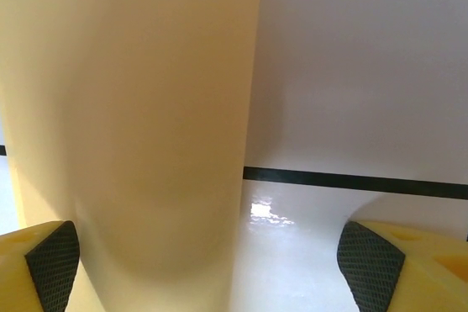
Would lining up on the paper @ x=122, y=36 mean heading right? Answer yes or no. No.
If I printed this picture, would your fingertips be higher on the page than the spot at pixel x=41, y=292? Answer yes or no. Yes.
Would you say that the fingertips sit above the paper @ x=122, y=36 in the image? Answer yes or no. No.
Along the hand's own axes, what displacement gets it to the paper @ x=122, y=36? 2.3 cm to the left, 5.3 cm up and 1.4 cm forward.
